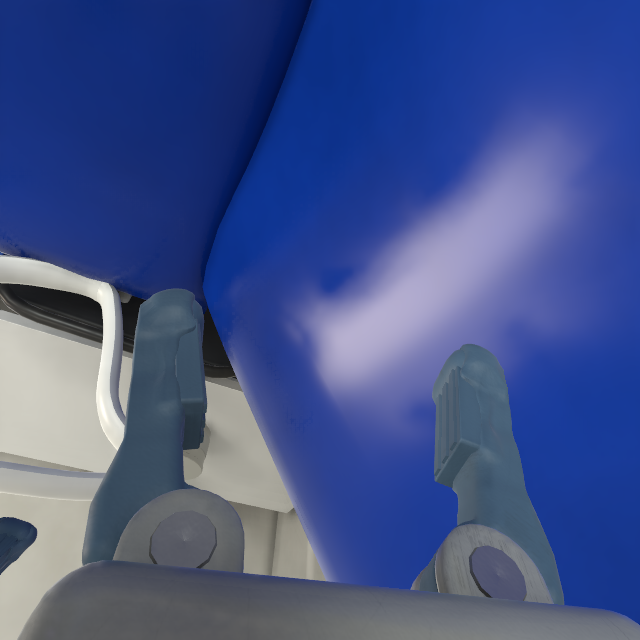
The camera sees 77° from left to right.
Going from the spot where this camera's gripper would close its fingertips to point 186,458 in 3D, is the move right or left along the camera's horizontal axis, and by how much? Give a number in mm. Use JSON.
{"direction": "left", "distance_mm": 308}

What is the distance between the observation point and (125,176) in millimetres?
437

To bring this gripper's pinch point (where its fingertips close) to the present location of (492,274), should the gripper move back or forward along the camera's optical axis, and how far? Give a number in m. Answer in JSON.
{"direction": "forward", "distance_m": 0.114}

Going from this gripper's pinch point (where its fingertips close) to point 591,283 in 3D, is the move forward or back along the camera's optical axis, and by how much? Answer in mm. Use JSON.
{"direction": "forward", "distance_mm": 74}

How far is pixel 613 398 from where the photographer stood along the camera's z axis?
19.6cm

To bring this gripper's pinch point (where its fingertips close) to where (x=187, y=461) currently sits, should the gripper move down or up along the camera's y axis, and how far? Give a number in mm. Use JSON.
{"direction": "down", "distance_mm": 321}

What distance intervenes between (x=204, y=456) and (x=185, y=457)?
0.073 metres

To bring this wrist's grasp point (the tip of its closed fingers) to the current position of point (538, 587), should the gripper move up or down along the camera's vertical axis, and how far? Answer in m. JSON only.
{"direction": "down", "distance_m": 0.036}

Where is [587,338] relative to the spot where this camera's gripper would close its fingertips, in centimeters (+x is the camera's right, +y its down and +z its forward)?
(13.3, 0.1, 7.9)

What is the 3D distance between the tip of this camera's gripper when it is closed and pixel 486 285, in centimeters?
15.6

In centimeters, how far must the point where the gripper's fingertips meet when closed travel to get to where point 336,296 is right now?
21.8

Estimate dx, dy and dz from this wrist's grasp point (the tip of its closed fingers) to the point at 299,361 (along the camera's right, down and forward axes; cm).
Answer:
(-2.1, 3.1, 24.9)

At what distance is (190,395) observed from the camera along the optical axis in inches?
3.27

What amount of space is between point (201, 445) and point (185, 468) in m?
0.063

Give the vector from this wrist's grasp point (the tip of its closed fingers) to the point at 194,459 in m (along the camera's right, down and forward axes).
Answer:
(-0.293, 0.316, 0.807)

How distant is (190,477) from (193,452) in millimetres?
97

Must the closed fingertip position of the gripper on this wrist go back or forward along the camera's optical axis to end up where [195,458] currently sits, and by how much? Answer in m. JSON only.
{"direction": "forward", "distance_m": 0.811}

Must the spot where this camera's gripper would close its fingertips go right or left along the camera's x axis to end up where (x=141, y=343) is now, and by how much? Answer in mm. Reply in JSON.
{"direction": "left", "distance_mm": 44}

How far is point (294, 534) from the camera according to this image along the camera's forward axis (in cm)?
132.2

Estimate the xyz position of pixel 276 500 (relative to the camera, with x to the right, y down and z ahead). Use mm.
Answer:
(-145, 602, 1336)
